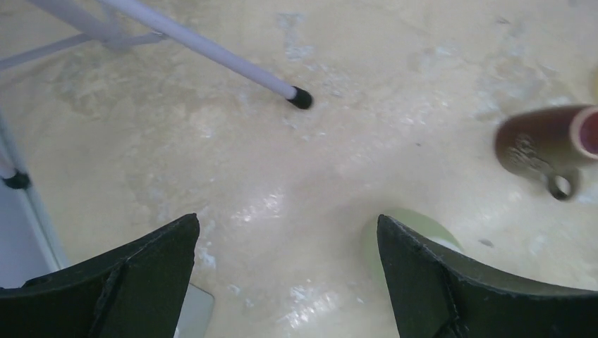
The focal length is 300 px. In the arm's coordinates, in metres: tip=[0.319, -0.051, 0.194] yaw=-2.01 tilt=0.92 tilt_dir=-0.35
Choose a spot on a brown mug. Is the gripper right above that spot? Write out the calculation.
Brown mug: pixel (546, 137)
Spot straight below the gripper: (312, 205)
Error right in the image ≈ 0.202 m
Error up in the image ≈ 0.063 m
Image right, in the arm's axes = (cos(yaw), sin(yaw)) = (cos(-2.01), sin(-2.01)) = (-0.425, -0.905)
Image up, in the arm's axes = (-sin(yaw), cos(yaw)) = (0.905, -0.425)
Move = error right × image right + error up × image up = 0.202 × (-0.425, -0.905) + 0.063 × (0.905, -0.425) = (-0.029, -0.210) m
Goal = tip + move = (0.319, -0.051) + (-0.029, -0.210) = (0.290, -0.261) m
Length of the move = √((-0.029)² + (-0.210)²) = 0.212 m
Lined up (within 0.02 m)? 0.212 ≥ 0.02, so no
